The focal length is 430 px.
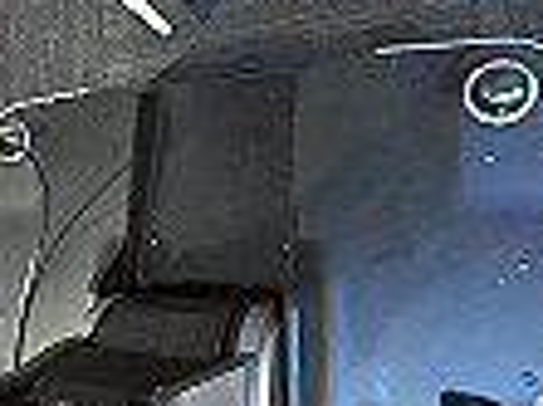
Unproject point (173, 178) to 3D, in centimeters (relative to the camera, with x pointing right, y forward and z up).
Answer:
(-11.7, 50.1, 2.9)

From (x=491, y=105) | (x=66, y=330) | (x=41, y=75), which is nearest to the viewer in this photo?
(x=491, y=105)

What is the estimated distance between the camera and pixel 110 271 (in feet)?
1.452

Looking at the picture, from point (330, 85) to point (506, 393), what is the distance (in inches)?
12.20

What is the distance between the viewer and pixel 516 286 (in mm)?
367

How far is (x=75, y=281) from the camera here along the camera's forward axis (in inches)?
18.68

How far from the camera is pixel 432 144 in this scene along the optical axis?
0.399 meters

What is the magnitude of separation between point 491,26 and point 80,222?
0.630 m

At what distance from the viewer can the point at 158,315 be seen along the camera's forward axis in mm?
368

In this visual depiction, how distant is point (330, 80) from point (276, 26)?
340 mm

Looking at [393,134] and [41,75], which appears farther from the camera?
[41,75]

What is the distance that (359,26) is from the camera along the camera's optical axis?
692 millimetres

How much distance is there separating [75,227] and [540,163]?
1.547 feet

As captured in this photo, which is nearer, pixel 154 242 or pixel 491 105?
pixel 491 105

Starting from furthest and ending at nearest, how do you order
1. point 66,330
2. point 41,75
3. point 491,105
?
point 41,75 → point 66,330 → point 491,105

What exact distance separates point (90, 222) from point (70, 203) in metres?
0.039

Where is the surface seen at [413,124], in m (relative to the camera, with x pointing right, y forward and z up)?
(0.129, 0.407, 0.072)

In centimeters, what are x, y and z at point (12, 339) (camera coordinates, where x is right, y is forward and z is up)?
(-31.3, 48.6, -16.6)

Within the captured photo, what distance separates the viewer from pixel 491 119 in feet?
1.259

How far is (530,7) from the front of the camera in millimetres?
635

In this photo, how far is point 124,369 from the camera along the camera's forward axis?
11.80 inches

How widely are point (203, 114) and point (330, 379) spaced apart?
0.324 meters

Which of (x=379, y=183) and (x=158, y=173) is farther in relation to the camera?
(x=158, y=173)
